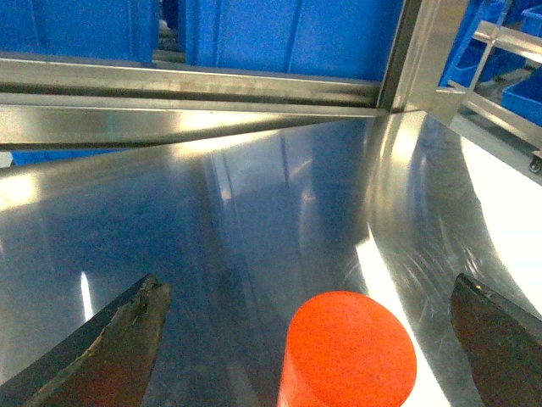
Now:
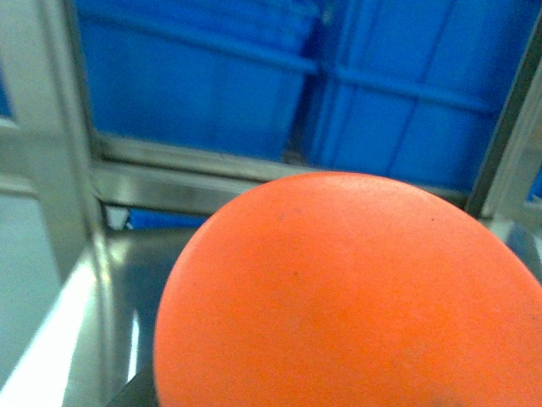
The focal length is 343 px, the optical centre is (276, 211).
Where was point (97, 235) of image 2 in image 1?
out of view
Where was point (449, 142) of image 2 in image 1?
[353, 25]
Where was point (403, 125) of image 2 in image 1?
[294, 4]
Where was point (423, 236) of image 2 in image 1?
moved
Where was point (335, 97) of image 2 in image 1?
out of view
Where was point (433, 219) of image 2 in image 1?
moved
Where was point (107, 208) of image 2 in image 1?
out of view
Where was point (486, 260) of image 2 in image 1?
moved
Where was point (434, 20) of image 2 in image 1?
out of view
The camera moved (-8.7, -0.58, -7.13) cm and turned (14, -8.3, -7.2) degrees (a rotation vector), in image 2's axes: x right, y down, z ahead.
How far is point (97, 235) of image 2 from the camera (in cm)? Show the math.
Same point in image 1: out of view, so can't triangulate
Estimated depth ≈ 42.8 cm
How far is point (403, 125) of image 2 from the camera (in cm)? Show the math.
Same point in image 1: (294, 4)
Lens distortion: small
With the camera's turn undone = (294, 4) rotated by (-14, 8.3, 7.2) degrees = (359, 109)
Parallax in x = 359 - 403 = -44 px
Pixels from centre = 359 - 276 = 83 px
Depth = (focal length · move right - pixels from centre · move ahead) / parallax = (343 · (-8.7) - 83 · (-7.13)) / (-44) = (-2984.1 - (-591.79)) / (-44) = -2392.31 / (-44) = 54.4 cm
